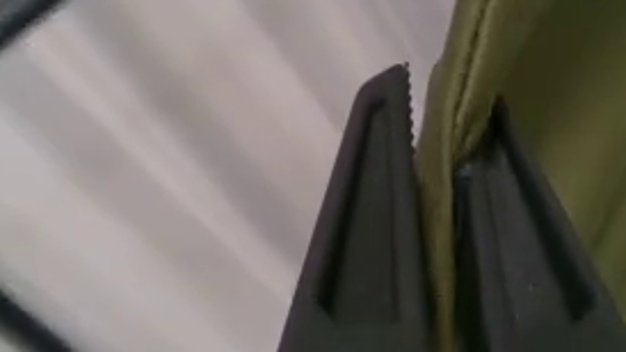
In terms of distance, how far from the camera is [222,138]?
126.3 cm

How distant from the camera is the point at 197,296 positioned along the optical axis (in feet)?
4.43

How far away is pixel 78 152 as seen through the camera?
115.5cm

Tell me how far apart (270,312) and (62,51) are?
0.62m

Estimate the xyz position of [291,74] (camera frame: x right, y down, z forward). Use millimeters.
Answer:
(-35, -176, 1276)

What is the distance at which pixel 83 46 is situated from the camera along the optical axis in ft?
3.60

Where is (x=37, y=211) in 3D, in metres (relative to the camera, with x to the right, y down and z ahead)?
(-0.414, 0.051, 1.158)

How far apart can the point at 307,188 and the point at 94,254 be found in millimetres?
383

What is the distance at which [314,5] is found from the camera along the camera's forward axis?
1.25 meters

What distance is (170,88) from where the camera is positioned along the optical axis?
46.77 inches

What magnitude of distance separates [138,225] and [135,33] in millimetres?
321

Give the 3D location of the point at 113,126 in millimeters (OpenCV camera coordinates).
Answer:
(-306, -78, 1165)

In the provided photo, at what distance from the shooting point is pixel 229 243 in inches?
52.69

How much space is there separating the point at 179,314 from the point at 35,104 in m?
0.46

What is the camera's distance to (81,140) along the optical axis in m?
1.15

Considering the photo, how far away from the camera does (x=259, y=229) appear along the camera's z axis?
4.437ft
